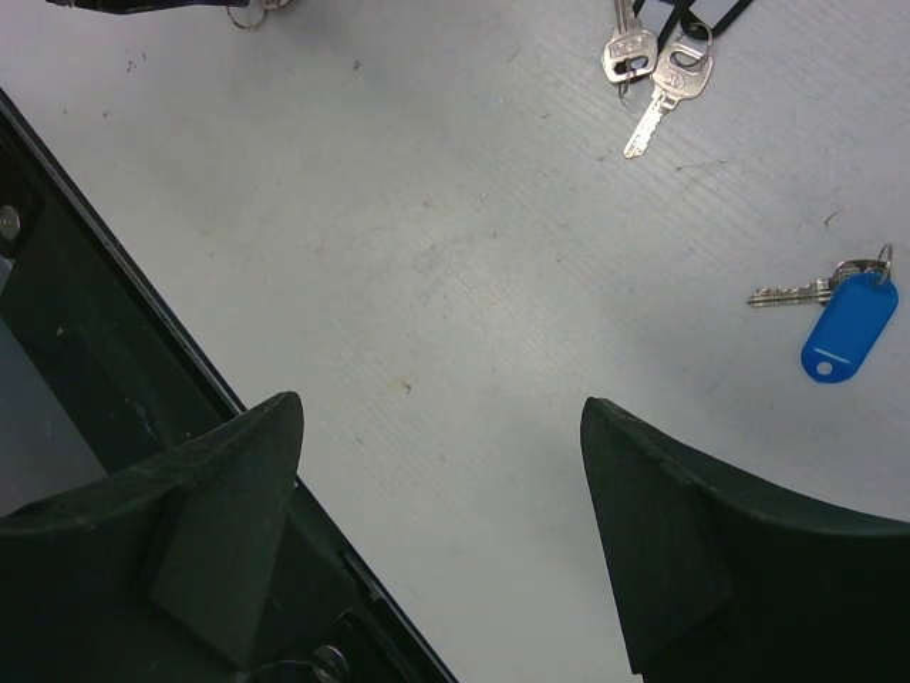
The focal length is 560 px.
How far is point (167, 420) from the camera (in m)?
0.424
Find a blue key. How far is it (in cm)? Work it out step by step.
Location: (855, 319)
Opposite edges: (819, 380), (879, 273)
Apparent size = √((879 − 819)² + (380 − 273)²) = 123 px
Physical size ≈ 4.9 cm
Depth = focal length × physical size ÷ apparent size = 560 × 4.9 ÷ 123 = 22.3 cm
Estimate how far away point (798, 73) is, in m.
0.234
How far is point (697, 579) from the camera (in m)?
0.081
